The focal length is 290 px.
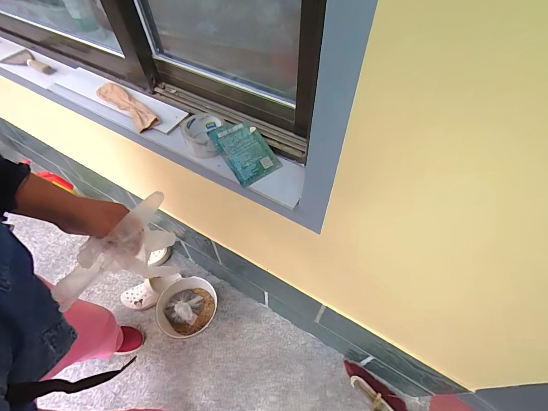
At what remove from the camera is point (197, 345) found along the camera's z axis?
111.1cm

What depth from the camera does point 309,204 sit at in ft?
1.754

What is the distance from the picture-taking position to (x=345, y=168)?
2.060 ft

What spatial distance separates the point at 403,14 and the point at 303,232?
1.805 ft

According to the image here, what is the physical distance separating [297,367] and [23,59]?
1.325 m

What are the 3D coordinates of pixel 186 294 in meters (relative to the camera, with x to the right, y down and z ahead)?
(-0.351, 0.356, 1.154)

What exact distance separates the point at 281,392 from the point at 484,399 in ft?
2.105

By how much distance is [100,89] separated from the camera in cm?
72.8

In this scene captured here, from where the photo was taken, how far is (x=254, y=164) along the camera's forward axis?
57.5 cm

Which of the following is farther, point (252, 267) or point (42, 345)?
point (252, 267)

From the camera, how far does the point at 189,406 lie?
997 mm

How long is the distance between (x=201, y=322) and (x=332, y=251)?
0.646 meters

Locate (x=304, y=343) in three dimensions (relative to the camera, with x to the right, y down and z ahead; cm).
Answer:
(11.8, 53.2, 110.3)

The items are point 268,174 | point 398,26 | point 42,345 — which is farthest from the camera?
point 268,174

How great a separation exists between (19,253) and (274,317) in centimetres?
98.6

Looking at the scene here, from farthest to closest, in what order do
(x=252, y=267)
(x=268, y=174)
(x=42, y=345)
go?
(x=252, y=267), (x=268, y=174), (x=42, y=345)

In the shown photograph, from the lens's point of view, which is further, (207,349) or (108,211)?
(207,349)

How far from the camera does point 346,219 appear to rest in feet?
2.343

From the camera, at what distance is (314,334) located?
1097mm

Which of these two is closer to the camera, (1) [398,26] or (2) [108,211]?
(1) [398,26]

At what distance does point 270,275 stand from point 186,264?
56.0 centimetres

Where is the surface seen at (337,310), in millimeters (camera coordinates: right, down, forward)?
(178, 296, 807)

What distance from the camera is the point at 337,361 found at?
1.070 meters
